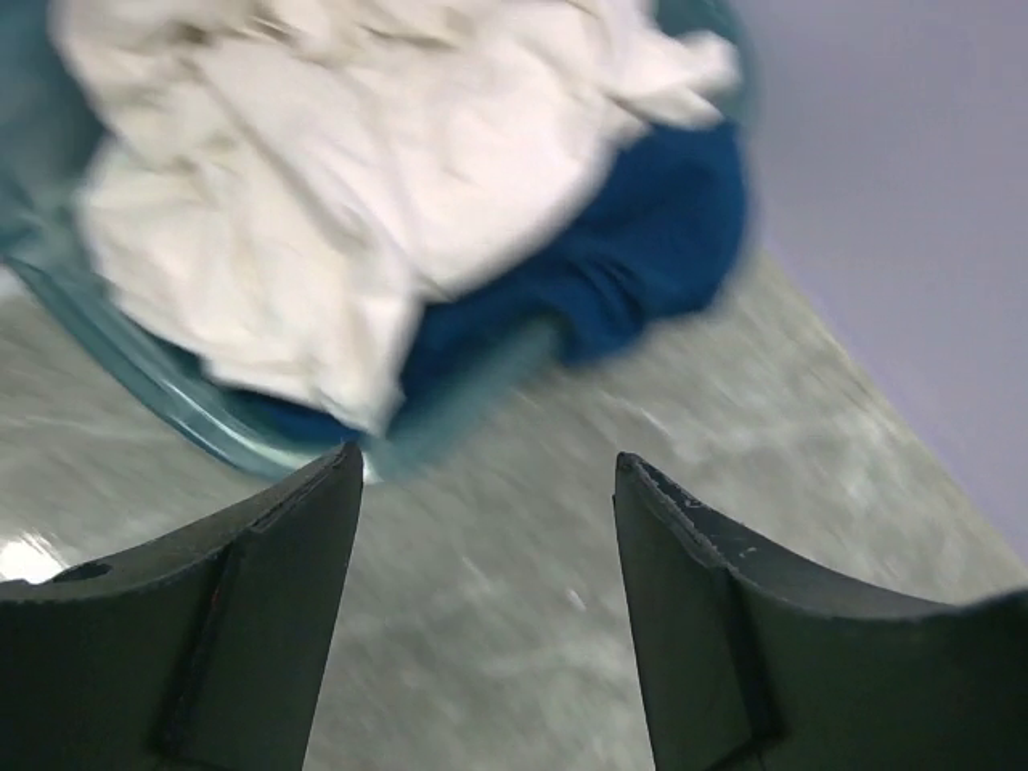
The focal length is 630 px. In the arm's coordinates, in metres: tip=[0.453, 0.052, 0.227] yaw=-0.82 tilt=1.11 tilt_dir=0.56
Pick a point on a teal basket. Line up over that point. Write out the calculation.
Teal basket: pixel (52, 132)
Spot straight below the gripper: (391, 482)
Offset right in the picture: about -0.148 m
Offset up in the picture: about 0.145 m
Picture right, in the arm's axes = (cos(yaw), sin(yaw)) = (cos(-0.82), sin(-0.82)) = (0.682, -0.731)
Picture up, in the arm's axes = (-sin(yaw), cos(yaw)) = (0.731, 0.682)
Move = offset right * picture right + offset up * picture up = -0.148 * (0.682, -0.731) + 0.145 * (0.731, 0.682) = (0.005, 0.207) m
Goal = tip + move = (0.453, 0.052) + (0.005, 0.207) = (0.458, 0.259) m
Length of the move = sqrt(0.005^2 + 0.207^2) = 0.207 m
Lined up already (within 0.02 m)? 0.207 >= 0.02, so no
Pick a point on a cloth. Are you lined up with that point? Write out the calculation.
Cloth: pixel (318, 169)
Spot straight below the gripper: (391, 482)
Offset right in the picture: about -0.039 m
Offset up in the picture: about 0.132 m
Picture right, in the arm's axes = (cos(yaw), sin(yaw)) = (cos(-0.82), sin(-0.82)) = (0.682, -0.731)
Picture up, in the arm's axes = (-sin(yaw), cos(yaw)) = (0.731, 0.682)
Move = offset right * picture right + offset up * picture up = -0.039 * (0.682, -0.731) + 0.132 * (0.731, 0.682) = (0.070, 0.119) m
Goal = tip + move = (0.453, 0.052) + (0.070, 0.119) = (0.523, 0.171) m
Length of the move = sqrt(0.070^2 + 0.119^2) = 0.138 m
Lined up (within 0.02 m)? 0.138 >= 0.02, so no
